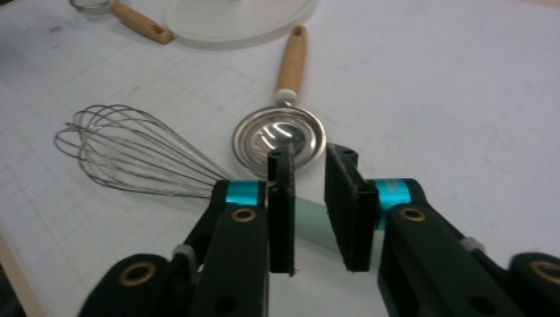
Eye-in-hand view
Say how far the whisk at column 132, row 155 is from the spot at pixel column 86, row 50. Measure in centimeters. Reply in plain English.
The spot at pixel column 86, row 50 lies at a distance from the whisk at column 132, row 155 of about 22.2 centimeters.
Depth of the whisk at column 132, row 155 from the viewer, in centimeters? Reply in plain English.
The whisk at column 132, row 155 is at a depth of 25.3 centimeters.
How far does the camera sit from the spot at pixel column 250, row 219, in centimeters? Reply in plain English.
The distance from the camera to the spot at pixel column 250, row 219 is 6.7 centimeters.
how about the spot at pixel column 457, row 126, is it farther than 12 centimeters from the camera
yes
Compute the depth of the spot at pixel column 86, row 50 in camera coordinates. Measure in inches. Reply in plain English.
The spot at pixel column 86, row 50 appears at a camera distance of 14.8 inches.
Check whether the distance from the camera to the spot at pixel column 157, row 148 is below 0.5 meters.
yes
